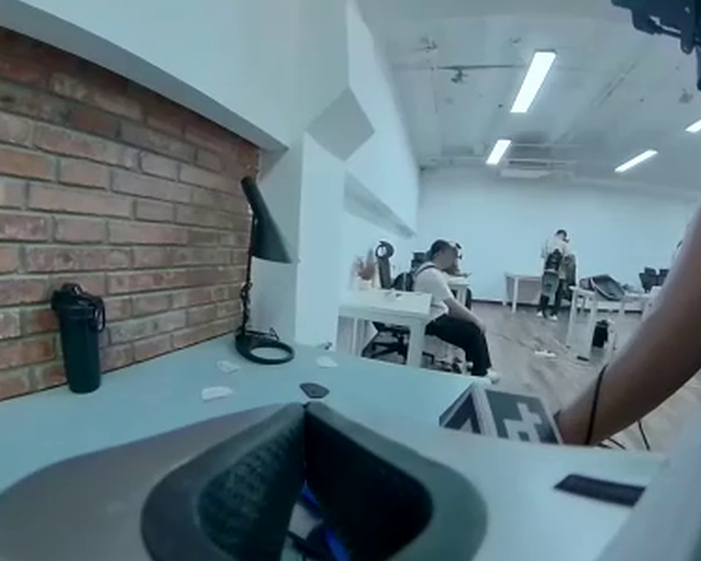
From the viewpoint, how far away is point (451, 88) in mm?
3308

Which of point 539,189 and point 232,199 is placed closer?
point 232,199

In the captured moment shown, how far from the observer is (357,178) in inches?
69.03

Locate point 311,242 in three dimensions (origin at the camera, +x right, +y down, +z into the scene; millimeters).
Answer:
(-148, -147, 1061)

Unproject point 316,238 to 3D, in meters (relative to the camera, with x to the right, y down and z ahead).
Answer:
(-0.131, -0.166, 1.096)

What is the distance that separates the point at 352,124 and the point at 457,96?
3459 mm

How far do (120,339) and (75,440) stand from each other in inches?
11.66

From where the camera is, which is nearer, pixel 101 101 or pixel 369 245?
pixel 101 101

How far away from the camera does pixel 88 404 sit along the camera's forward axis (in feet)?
1.227

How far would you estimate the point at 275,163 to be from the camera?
3.150ft

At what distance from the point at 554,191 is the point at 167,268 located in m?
7.307

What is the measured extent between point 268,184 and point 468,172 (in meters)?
5.929

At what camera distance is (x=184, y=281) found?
0.711 meters

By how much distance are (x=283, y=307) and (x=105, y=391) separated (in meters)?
0.640

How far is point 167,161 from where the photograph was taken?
0.595m

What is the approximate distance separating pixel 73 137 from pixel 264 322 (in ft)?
2.717

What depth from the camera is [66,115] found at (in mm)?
328

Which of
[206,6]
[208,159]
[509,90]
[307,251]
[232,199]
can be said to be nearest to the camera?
[206,6]

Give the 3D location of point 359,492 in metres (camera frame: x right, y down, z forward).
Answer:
(0.005, 0.067, 0.080)

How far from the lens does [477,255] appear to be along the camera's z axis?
5934 mm

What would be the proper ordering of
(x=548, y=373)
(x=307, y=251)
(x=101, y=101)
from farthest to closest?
(x=548, y=373) → (x=307, y=251) → (x=101, y=101)

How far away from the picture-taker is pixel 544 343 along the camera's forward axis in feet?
12.588

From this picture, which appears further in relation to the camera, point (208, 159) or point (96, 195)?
point (208, 159)
